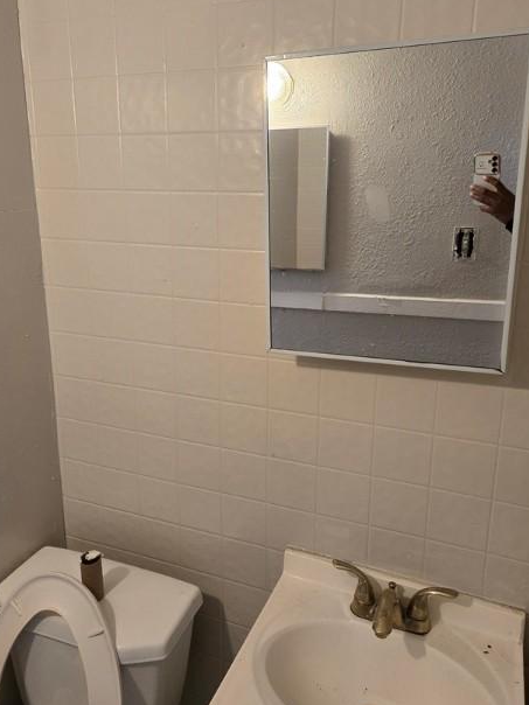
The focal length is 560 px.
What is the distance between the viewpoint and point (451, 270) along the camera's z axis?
97cm

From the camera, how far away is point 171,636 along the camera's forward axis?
115 centimetres

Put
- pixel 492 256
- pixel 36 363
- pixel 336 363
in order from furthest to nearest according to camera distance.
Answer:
1. pixel 36 363
2. pixel 336 363
3. pixel 492 256

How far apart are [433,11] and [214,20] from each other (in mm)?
399

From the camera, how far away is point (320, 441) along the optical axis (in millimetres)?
1174

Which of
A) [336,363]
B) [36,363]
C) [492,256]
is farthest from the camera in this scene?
[36,363]

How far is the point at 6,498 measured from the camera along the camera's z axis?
51.3 inches

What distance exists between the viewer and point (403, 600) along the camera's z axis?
1160 millimetres

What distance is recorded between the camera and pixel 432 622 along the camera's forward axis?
112cm

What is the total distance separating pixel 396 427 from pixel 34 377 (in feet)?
2.77

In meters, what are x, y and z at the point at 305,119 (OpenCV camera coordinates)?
(0.07, -0.42, 0.99)

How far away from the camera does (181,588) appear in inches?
49.4

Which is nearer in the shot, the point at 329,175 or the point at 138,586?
the point at 329,175

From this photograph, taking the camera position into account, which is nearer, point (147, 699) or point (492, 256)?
point (492, 256)

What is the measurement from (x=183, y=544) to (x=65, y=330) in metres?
0.59

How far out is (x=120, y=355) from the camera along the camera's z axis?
1306 millimetres

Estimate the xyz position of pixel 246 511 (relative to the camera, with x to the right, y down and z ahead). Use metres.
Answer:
(-0.04, 0.36, 1.28)

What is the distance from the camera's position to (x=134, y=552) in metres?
1.44

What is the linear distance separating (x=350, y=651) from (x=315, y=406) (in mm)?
469

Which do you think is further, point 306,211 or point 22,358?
point 22,358

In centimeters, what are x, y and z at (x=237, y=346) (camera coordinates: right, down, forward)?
(-6, -1, 119)

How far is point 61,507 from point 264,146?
1.06m

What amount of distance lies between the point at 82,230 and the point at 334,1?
70 cm
